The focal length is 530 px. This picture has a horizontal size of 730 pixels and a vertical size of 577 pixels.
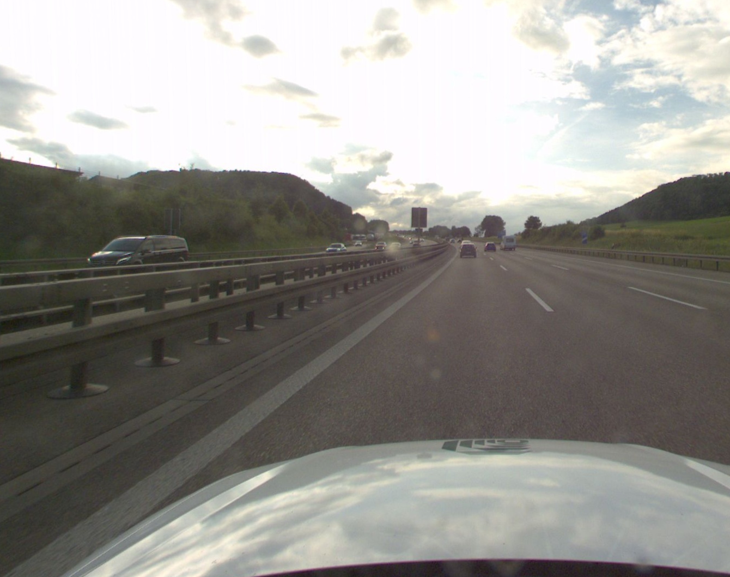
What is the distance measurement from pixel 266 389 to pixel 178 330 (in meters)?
1.65

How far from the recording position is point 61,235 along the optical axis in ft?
126

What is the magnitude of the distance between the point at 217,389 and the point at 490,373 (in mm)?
2910

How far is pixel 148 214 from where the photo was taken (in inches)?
1909

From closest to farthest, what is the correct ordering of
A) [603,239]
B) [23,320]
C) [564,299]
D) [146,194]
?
1. [23,320]
2. [564,299]
3. [146,194]
4. [603,239]

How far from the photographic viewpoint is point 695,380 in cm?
512

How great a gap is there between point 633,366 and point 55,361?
18.9 feet

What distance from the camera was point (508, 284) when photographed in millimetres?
18373

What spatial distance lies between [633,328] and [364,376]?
497 cm

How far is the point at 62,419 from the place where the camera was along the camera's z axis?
526 cm

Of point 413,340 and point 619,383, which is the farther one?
point 413,340

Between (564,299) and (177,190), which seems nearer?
(564,299)

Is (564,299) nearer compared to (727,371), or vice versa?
(727,371)

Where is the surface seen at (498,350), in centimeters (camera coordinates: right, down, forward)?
(191, 86, 727)

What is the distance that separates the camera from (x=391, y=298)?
14584 mm

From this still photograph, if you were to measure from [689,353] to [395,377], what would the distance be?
12.9ft

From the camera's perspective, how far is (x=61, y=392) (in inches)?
236

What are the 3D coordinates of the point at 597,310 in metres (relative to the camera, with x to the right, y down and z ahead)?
(5.09, 0.51, 10.84)

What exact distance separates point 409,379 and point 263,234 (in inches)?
2985

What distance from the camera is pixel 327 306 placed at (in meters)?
12.9

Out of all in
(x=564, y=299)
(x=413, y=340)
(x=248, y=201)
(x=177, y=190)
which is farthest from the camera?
(x=248, y=201)

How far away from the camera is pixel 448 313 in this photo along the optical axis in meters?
11.3

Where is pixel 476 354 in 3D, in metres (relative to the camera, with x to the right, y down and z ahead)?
(1.58, 0.89, 7.21)
